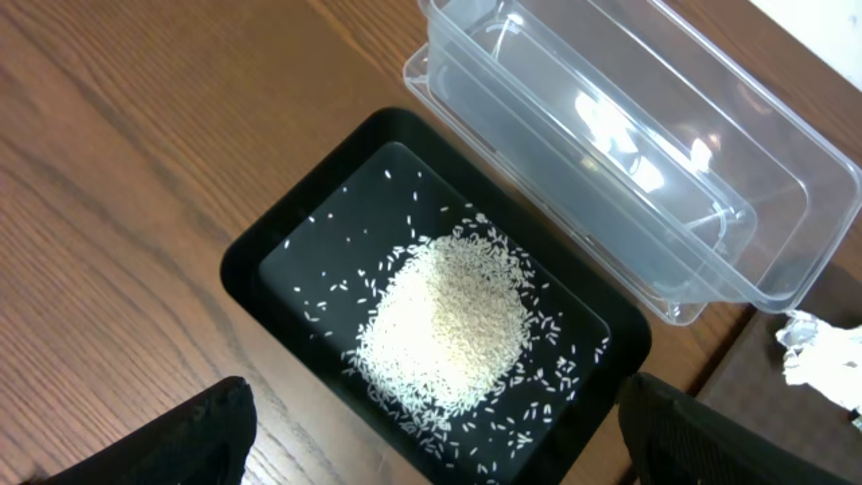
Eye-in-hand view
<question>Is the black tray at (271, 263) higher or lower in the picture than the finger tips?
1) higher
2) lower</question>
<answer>1)</answer>
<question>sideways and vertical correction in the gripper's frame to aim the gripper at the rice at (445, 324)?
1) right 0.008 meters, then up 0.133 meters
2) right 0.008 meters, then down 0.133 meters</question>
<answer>2)</answer>
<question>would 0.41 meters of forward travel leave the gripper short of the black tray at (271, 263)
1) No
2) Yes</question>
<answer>1)</answer>
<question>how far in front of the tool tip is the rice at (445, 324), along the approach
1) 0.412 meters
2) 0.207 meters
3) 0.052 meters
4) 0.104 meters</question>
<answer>2)</answer>
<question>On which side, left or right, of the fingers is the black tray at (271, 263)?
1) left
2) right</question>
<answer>1)</answer>
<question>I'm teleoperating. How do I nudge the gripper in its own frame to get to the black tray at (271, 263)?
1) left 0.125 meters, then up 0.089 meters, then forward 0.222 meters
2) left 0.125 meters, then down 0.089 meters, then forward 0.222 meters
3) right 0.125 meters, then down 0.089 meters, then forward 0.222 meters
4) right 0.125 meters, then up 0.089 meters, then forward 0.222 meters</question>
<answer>2)</answer>
